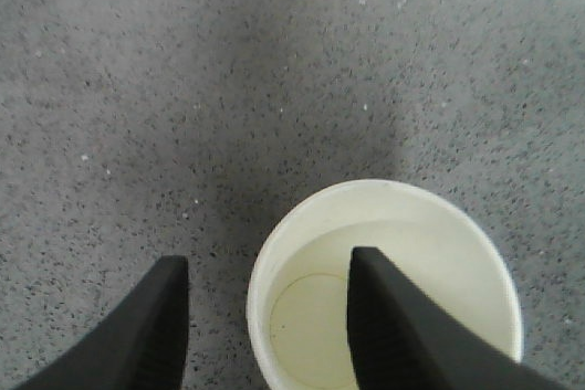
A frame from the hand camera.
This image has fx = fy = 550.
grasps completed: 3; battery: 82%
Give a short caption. Gripper reaching over a pale cup
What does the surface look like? It is a dark grey surface with small speckles.
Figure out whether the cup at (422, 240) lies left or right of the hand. right
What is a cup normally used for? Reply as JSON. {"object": "cup", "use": "holding drinks"}
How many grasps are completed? 3 grasps have been completed.
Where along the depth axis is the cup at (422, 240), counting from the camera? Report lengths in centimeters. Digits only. 20.5
